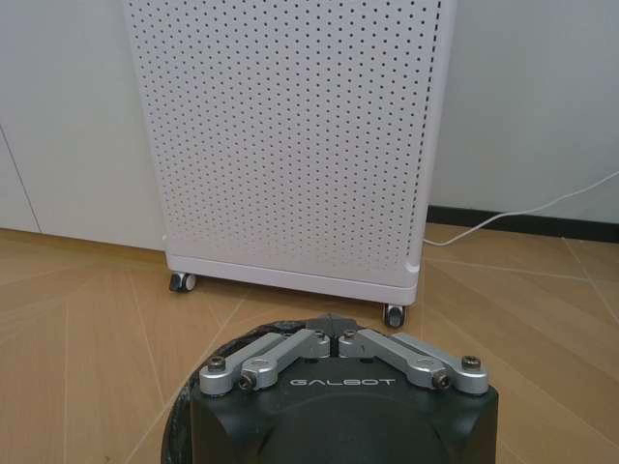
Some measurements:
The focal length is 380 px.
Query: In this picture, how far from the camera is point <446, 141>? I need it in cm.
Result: 110.4cm
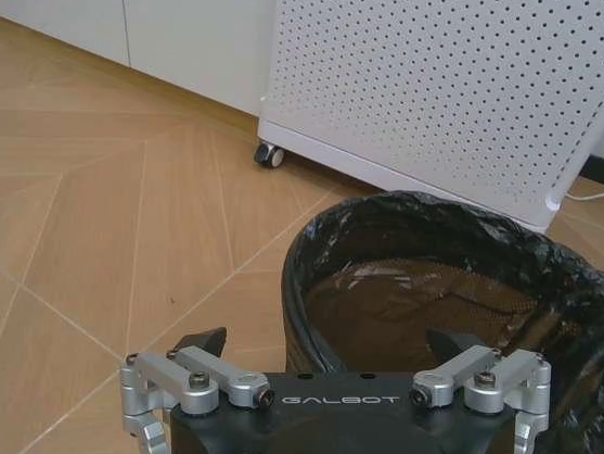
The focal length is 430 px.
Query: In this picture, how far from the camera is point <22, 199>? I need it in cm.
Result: 71.4cm
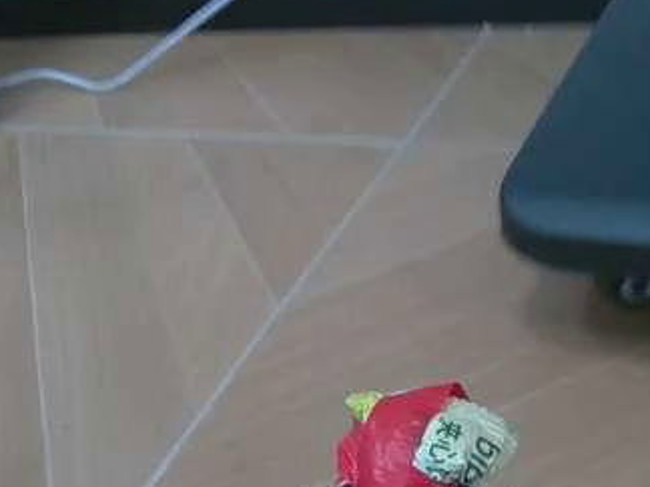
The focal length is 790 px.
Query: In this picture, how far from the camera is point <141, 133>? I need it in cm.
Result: 72.1cm
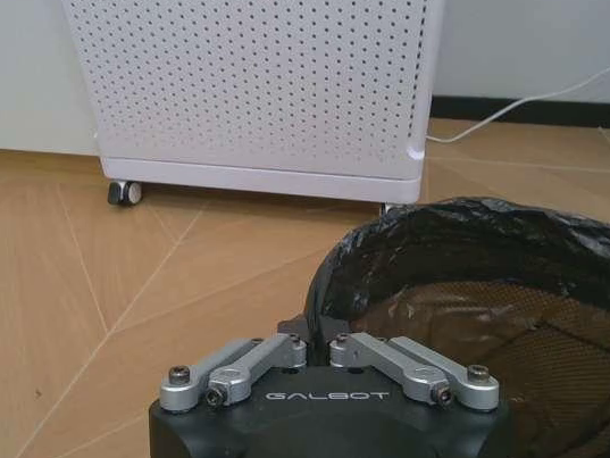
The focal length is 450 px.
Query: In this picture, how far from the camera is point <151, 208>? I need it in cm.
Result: 82.2cm
